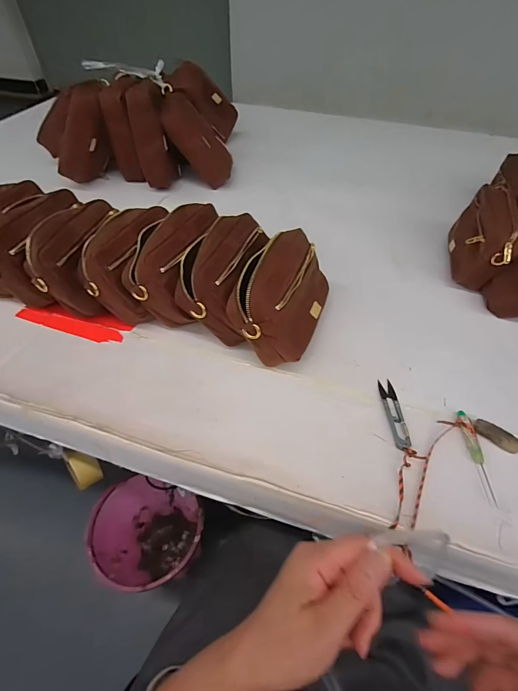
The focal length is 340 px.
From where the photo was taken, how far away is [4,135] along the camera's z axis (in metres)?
1.119

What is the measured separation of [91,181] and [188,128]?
284mm

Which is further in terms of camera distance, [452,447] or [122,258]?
[122,258]

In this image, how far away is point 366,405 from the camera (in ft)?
1.482

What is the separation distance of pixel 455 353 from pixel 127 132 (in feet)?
2.689

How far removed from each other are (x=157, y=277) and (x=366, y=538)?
1.298 ft

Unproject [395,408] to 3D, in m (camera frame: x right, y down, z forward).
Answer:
(0.181, 0.084, 0.448)

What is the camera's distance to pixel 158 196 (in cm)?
82.0

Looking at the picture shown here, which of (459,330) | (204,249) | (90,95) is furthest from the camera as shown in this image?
(90,95)

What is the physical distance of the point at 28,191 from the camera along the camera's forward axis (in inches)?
23.41

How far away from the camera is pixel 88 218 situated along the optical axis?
531mm

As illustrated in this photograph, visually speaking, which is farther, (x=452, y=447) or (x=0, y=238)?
(x=0, y=238)

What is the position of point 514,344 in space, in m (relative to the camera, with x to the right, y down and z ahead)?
(0.405, -0.002, 0.537)

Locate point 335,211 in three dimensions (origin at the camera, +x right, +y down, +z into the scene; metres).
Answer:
(0.185, -0.324, 0.826)

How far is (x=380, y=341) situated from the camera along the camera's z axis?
21.05 inches

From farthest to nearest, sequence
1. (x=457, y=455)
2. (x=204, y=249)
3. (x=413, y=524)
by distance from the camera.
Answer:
(x=204, y=249) > (x=457, y=455) > (x=413, y=524)

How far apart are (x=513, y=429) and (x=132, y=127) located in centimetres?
90.4

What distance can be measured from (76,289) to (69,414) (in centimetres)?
18.6

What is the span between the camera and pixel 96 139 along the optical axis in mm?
771

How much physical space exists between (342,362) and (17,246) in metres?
0.511

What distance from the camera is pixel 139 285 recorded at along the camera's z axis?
0.471 meters

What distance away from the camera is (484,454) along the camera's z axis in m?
0.404
